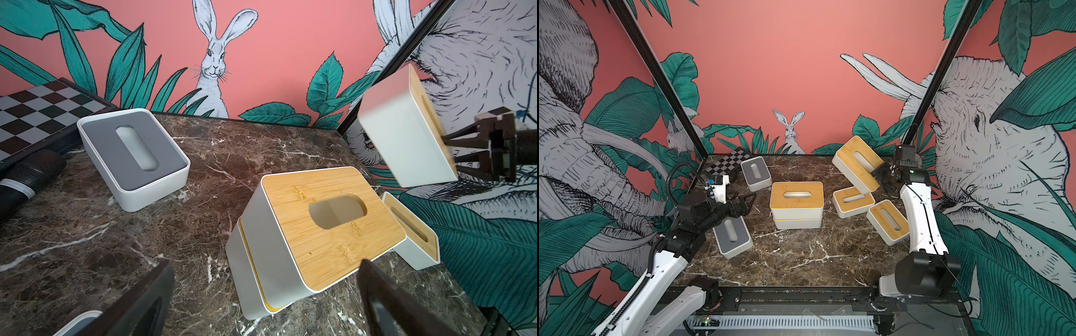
How far should you strafe to line up with the bamboo-lidded box at [327, 223]?
Answer: right: 0.080 m
What is the projected distance from the fingertips to the bamboo-lidded box at [327, 223] along the approach direction?
Answer: 0.116 m
